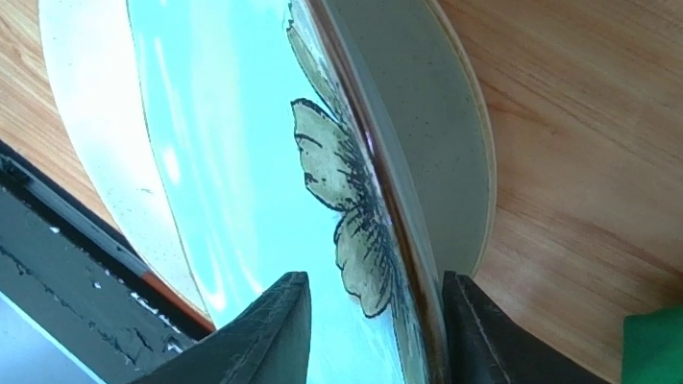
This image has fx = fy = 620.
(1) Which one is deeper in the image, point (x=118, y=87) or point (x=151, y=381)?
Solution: Point (x=118, y=87)
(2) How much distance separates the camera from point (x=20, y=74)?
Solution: 13.5 inches
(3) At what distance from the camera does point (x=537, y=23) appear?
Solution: 6.8 inches
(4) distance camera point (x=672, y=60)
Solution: 6.1 inches
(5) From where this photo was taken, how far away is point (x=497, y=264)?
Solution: 8.5 inches
